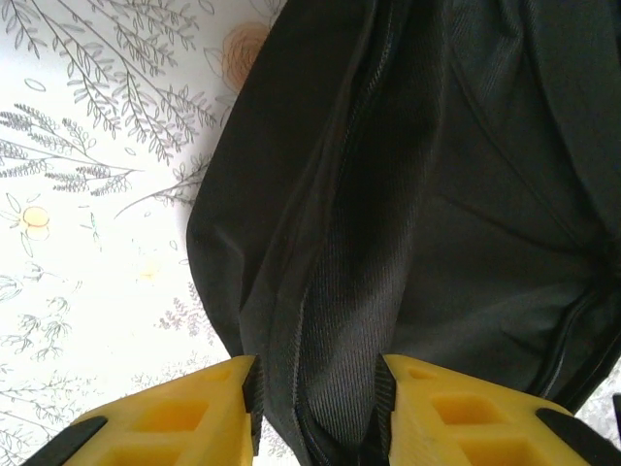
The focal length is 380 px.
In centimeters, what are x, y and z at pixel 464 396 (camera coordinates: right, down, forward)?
(2.9, 3.1, 7.1)

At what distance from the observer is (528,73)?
0.789 feet

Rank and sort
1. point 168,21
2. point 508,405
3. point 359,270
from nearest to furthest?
point 508,405 → point 359,270 → point 168,21

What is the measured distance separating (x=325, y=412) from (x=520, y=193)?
220 millimetres

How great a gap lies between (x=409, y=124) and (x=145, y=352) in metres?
0.195

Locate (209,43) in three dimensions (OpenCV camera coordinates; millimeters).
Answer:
(-55, -100, 198)

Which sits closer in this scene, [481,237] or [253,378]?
[253,378]

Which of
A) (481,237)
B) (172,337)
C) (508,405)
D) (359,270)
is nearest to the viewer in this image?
(508,405)

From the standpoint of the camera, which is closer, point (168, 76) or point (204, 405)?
point (204, 405)

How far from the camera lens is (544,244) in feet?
0.951

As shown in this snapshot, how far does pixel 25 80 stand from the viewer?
0.170 meters

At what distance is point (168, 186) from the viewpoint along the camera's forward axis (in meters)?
0.206

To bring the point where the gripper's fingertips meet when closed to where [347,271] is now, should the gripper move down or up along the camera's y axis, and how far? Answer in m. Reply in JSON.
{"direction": "up", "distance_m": 0.022}

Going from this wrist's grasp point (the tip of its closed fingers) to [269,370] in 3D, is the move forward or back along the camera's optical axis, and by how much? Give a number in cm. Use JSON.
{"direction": "forward", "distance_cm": 4.1}

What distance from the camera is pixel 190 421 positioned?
0.073m

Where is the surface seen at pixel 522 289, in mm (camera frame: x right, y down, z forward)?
(159, 43, 285)

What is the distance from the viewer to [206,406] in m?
0.070

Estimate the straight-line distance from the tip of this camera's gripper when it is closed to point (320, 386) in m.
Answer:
0.039

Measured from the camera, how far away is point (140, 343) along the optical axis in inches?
8.66

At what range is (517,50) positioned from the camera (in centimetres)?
23.0

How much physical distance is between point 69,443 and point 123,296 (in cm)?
16.6

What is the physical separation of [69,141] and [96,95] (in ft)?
0.085

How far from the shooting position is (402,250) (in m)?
0.128

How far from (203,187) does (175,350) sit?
10.7 centimetres

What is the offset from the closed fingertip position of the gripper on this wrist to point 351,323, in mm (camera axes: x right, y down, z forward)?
(11, -4, 33)

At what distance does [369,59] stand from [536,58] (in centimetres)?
17.0

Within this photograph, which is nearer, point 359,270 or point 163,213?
point 359,270
